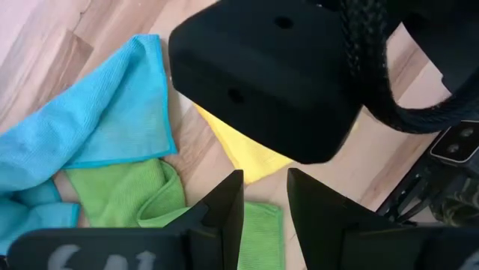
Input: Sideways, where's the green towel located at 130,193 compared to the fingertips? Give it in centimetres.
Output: Around 13.0 centimetres left.
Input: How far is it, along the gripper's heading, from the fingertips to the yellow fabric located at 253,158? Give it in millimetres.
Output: I'd say 139 millimetres.
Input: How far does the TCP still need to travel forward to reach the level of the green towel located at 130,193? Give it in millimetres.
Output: 127 millimetres from the fingertips.
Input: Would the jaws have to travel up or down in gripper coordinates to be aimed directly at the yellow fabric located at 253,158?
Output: Move the gripper down.
